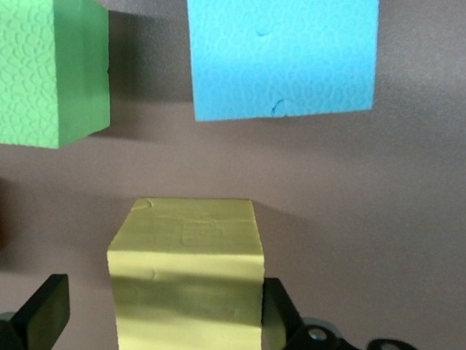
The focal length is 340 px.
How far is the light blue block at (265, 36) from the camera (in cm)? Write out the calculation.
Physical span ≈ 5.9 cm
Endpoints: (189, 36), (377, 36)
Span in pixels = 377 - 189 = 188 px
Distance = focal length · physical span / span in pixels = 340 · 5.9 / 188 = 10.7 cm
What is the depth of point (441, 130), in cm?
16.8
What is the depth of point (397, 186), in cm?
17.8
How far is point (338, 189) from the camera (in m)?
0.182
